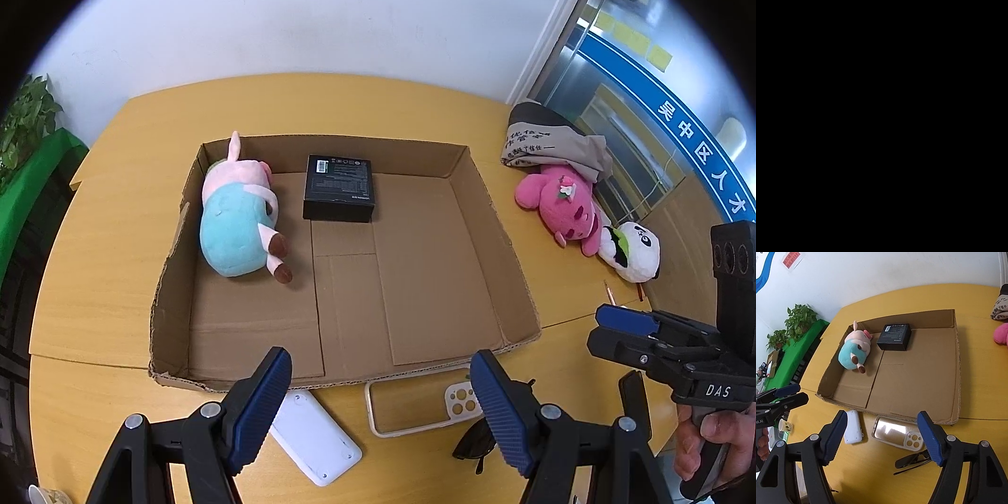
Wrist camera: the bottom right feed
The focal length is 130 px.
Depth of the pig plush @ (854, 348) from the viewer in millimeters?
About 399mm
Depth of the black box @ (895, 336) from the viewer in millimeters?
About 403mm
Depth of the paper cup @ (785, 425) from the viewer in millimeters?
About 476mm
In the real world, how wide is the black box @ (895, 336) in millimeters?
About 110mm
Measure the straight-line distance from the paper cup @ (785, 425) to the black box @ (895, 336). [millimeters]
About 663mm
